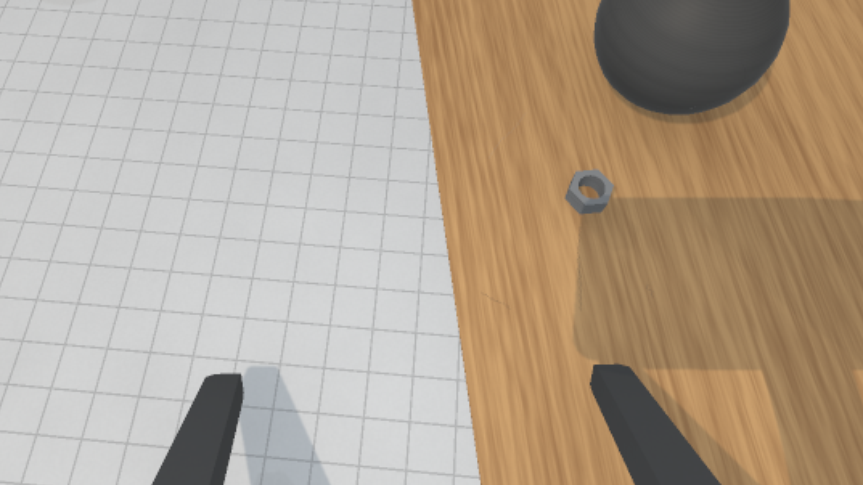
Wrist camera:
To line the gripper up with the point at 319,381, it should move 0.8 in left and 0.2 in down.
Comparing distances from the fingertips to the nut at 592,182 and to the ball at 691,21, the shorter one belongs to the nut.
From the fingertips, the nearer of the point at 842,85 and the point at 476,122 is the point at 476,122.
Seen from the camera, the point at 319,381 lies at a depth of 5.5 in.
